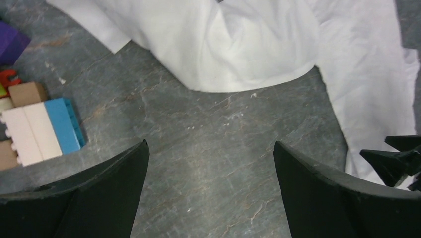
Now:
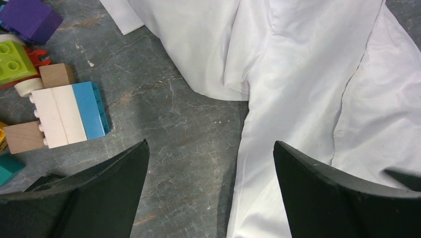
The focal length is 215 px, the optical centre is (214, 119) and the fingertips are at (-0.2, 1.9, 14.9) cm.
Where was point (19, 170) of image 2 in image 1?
out of view
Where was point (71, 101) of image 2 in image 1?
[44, 118]
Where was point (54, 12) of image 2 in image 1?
[21, 34]
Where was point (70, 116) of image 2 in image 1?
[43, 132]
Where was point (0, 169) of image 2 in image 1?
out of view
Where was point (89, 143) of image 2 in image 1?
[65, 158]
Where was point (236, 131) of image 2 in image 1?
[209, 134]
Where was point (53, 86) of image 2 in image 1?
[24, 104]
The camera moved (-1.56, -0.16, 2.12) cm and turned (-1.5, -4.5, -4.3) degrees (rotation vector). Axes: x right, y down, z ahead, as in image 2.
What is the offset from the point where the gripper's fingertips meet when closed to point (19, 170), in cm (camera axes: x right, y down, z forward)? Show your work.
In image 1: out of view, so can't triangulate
Depth by eye ≈ 24.3 cm
Right of the camera ≈ -22.2 cm
Down from the camera ≈ 5.8 cm
Offset = (right, down, depth) - fingertips = (-22.2, 5.8, 24.3) - (-0.2, 1.9, 14.9) = (-22.0, 3.9, 9.4) cm
Between the fingers? no
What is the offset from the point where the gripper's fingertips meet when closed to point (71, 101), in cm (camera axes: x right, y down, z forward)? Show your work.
In image 1: (44, 118)
Lens distortion: small
With the camera's turn undone = (44, 118) rotated by (1.5, 4.5, 4.3) degrees = (70, 101)
Shift in x = 70 - 71 = -1 px, too small to triangulate
Depth by eye ≈ 23.3 cm
Right of the camera = (x - centre x) × depth / focal length = (71 - 214) × 23.3 / 215 = -15.5 cm
Down from the camera = (y - centre y) × depth / focal length = (101 - 119) × 23.3 / 215 = -2.0 cm
Offset = (right, down, depth) - fingertips = (-15.5, -2.0, 23.3) - (-0.2, 1.9, 14.9) = (-15.3, -3.9, 8.4) cm
Between the fingers? no
